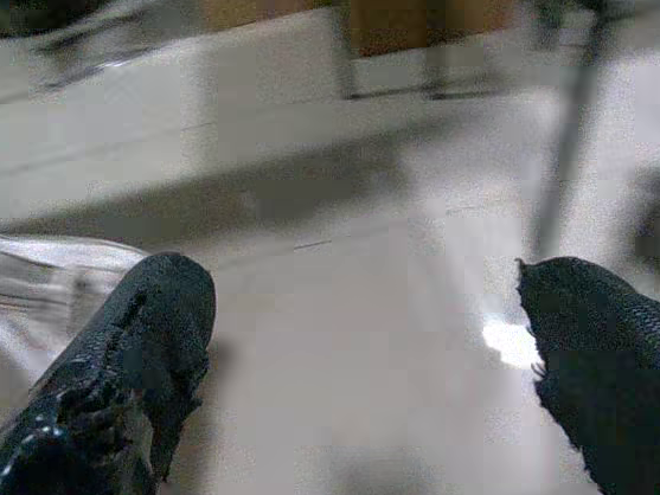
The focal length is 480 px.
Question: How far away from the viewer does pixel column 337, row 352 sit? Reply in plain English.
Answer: About 87.2 centimeters.

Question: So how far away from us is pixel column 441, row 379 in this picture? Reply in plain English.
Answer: It's 82.2 centimeters away.

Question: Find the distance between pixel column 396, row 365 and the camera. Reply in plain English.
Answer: Looks like 84.6 centimeters.

